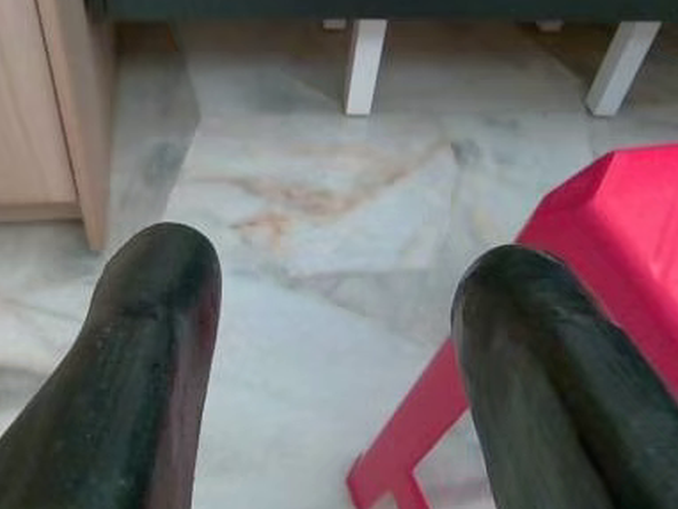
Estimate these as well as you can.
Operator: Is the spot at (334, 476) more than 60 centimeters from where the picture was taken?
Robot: yes
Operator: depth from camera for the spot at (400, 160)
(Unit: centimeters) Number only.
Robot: 106.0
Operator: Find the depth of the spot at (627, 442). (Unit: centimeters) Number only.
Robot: 6.4
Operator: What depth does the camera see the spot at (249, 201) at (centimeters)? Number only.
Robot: 96.6
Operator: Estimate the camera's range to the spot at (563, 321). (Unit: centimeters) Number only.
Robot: 8.0
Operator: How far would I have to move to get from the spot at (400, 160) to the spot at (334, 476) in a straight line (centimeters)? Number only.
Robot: 50.0
